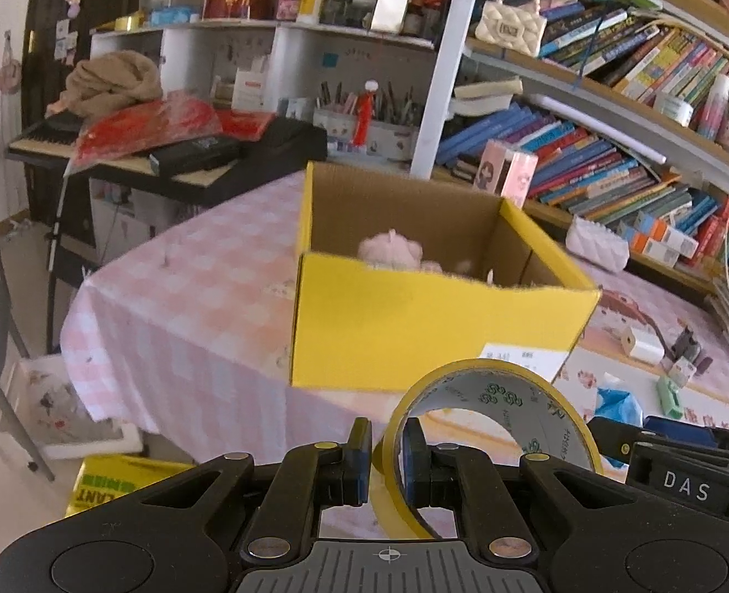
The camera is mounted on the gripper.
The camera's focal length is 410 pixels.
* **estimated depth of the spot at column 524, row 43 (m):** 0.605
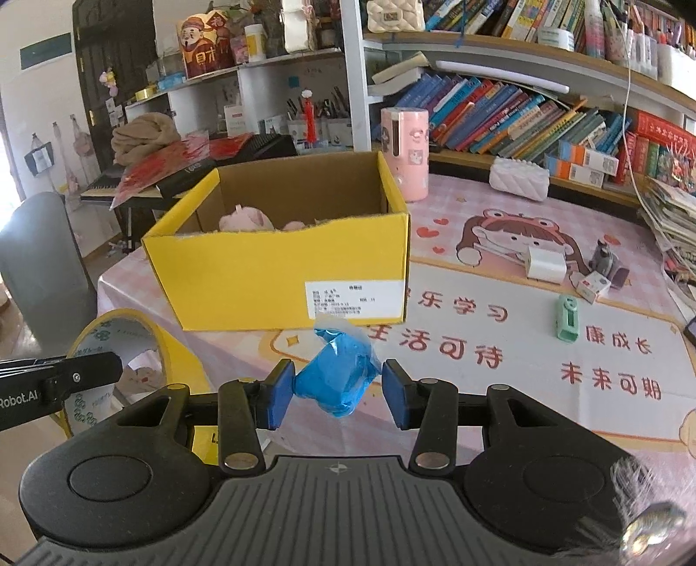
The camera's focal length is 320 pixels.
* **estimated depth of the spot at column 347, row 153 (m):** 0.419
